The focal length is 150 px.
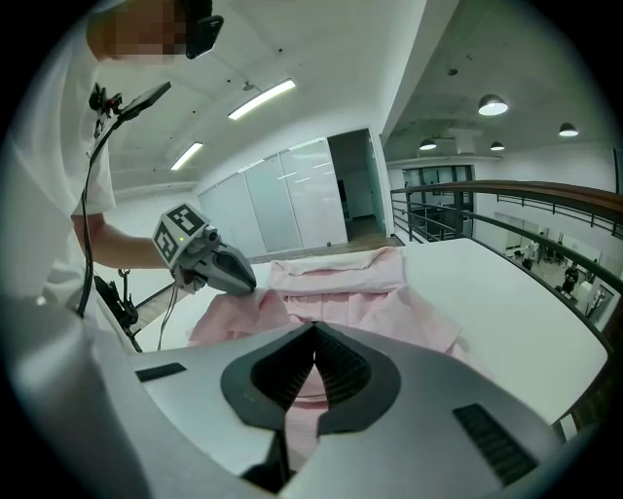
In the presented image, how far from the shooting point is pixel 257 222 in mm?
3734

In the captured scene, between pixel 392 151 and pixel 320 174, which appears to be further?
pixel 392 151

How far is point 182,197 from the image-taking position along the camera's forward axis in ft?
11.93

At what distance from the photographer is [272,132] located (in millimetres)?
2803

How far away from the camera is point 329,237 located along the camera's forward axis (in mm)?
3416

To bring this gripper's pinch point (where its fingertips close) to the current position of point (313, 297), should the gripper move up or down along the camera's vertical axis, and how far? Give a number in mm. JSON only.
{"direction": "down", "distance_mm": 56}

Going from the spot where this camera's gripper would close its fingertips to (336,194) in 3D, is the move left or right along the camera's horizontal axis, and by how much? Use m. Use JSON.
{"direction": "right", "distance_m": 0.472}

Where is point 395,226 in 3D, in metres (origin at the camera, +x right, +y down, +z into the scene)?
(1.811, -0.608, 3.049)

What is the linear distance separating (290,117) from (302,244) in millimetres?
3003

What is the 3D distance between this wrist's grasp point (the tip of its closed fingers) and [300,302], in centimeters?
25.4

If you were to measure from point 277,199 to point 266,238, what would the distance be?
3.545 ft

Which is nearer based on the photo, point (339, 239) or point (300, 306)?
point (300, 306)

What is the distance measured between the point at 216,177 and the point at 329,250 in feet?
12.70

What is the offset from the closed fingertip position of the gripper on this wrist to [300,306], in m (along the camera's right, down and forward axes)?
(-0.028, 0.072, 0.232)

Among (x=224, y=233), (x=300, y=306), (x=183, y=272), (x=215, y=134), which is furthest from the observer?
(x=224, y=233)

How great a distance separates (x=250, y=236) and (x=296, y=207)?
5.250ft

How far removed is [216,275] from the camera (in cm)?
22.4

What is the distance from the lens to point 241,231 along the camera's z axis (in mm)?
3956

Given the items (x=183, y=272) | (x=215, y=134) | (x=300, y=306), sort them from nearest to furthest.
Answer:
(x=183, y=272), (x=300, y=306), (x=215, y=134)

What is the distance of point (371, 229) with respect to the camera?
12.211 ft

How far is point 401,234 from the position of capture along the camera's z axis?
257.5 centimetres

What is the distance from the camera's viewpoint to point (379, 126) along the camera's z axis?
2214 millimetres

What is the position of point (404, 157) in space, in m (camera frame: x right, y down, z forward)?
(3.214, -3.458, 4.278)

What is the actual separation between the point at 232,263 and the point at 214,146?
500.6cm

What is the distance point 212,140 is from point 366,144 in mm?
4035

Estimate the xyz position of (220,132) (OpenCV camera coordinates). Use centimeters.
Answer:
(-239.2, -308.5, 273.6)
